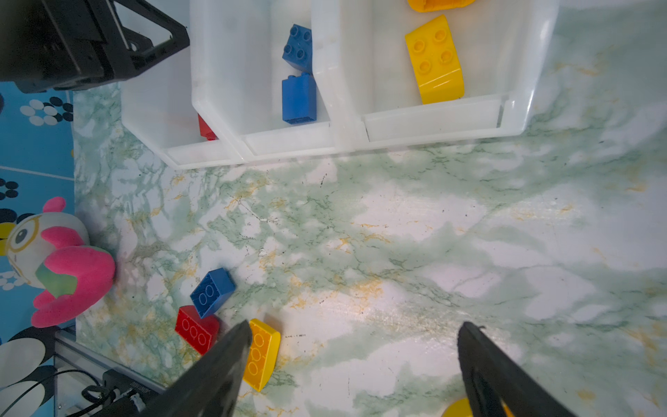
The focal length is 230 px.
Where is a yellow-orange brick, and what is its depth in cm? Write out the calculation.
Pixel: (261, 353)
Opposite edges: (258, 391), (266, 324)
Size in pixels = sqrt((266 - 258)^2 + (391 - 324)^2) = 67 px
Real size ≈ 6.8 cm
Distance = focal length * real size / size in pixels = 230 * 6.8 / 67 = 23.3 cm
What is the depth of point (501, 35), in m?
0.182
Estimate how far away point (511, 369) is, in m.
0.071
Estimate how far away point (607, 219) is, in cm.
16.0
